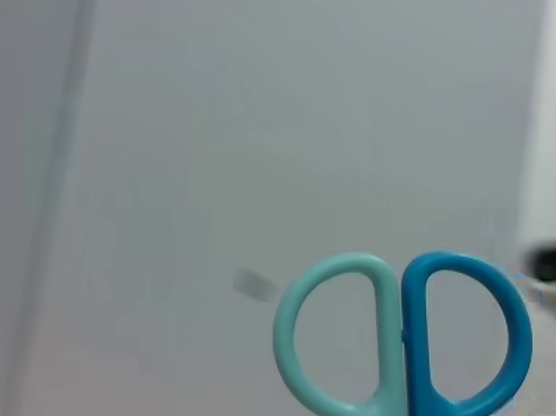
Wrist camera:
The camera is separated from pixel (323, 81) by 78.0 cm.
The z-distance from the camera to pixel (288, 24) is 78.9 cm.
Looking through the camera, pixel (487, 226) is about 75.1 cm away.
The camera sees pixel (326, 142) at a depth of 77.4 cm.
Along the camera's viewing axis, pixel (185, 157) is 79.1 cm out.
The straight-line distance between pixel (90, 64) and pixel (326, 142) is 22.9 cm.
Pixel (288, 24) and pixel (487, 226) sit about 24.1 cm from each other.
